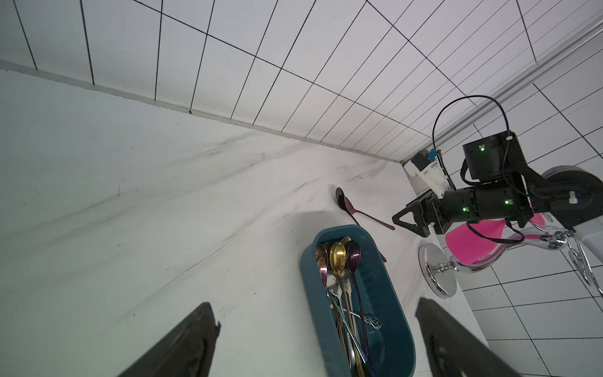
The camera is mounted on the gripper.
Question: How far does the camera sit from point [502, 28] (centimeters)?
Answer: Around 46.8 centimeters

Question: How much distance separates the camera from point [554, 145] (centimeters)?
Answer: Around 56.8 centimeters

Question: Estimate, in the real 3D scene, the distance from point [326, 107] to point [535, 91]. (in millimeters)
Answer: Around 606 millimeters

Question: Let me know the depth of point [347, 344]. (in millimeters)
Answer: Around 356 millimeters

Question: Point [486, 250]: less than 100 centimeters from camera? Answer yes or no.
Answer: Yes

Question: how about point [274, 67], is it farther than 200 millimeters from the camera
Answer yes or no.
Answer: Yes

